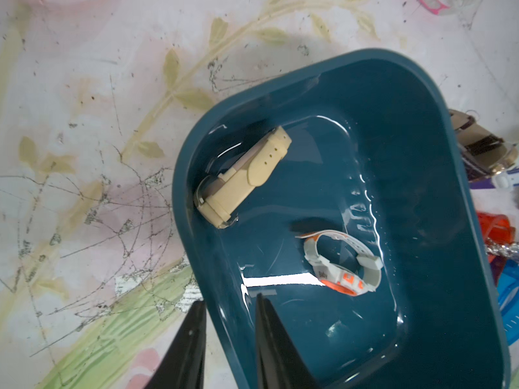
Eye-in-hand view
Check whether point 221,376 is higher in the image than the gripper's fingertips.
No
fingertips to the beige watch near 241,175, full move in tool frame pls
Right by 0.006 m / up by 0.034 m / forward by 0.062 m
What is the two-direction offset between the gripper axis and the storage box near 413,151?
Right by 0.122 m / up by 0.043 m
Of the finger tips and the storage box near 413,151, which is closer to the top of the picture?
The storage box near 413,151
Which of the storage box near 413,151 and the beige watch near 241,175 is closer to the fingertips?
The beige watch
